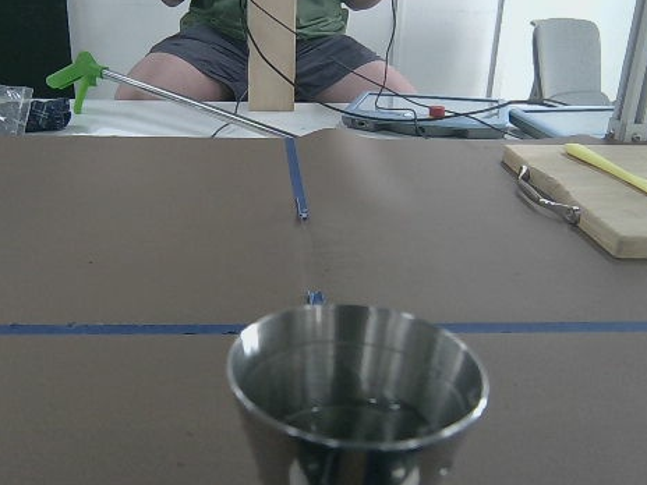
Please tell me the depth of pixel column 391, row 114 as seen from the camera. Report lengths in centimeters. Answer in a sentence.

The distance from the camera to pixel column 391, row 114 is 117.5 cm.

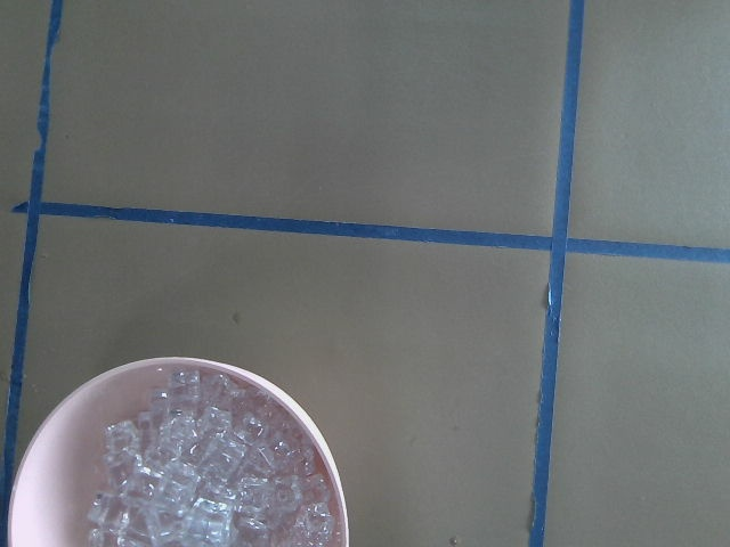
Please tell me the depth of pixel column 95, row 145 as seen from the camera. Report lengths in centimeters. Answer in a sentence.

The distance from the camera to pixel column 95, row 145 is 41.6 cm.

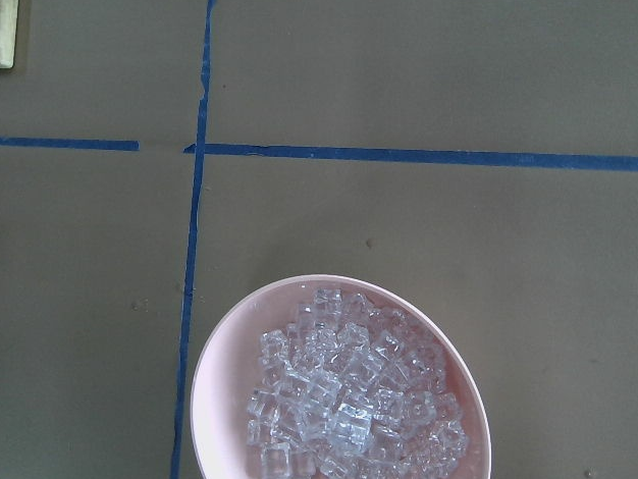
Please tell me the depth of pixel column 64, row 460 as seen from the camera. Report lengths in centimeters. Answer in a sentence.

The distance from the camera to pixel column 64, row 460 is 51.2 cm.

